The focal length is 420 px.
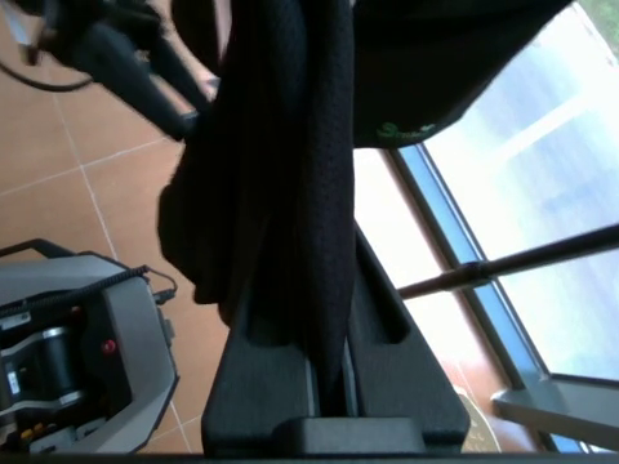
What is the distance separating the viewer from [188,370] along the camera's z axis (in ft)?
3.654

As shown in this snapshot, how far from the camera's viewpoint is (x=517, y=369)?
1309 mm

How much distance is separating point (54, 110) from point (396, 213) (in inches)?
44.03

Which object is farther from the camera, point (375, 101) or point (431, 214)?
point (431, 214)

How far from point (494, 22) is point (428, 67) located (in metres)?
0.093

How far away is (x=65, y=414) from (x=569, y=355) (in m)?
1.328

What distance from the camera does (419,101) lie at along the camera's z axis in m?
0.610

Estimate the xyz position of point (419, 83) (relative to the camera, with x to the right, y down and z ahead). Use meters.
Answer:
(0.145, -0.198, 0.567)

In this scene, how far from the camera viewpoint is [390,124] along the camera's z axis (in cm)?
67.1

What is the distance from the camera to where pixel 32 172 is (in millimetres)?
1140

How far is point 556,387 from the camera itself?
48.04 inches

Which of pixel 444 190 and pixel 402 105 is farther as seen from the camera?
pixel 444 190

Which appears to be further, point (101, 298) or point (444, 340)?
point (444, 340)

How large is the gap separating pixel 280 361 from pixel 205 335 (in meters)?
1.127

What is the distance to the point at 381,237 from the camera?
137.7cm

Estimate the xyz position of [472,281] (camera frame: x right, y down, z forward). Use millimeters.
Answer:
(191, 59, 509)

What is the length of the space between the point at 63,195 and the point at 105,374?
0.567m

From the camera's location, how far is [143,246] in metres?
1.165

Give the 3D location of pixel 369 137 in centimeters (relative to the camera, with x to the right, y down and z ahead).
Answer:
(9.8, -15.8, 70.7)

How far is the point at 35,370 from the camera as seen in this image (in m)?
0.849

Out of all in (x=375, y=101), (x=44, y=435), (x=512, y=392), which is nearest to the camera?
(x=375, y=101)

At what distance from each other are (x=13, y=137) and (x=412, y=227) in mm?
1259

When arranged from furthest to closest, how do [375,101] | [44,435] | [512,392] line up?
[512,392] > [44,435] > [375,101]
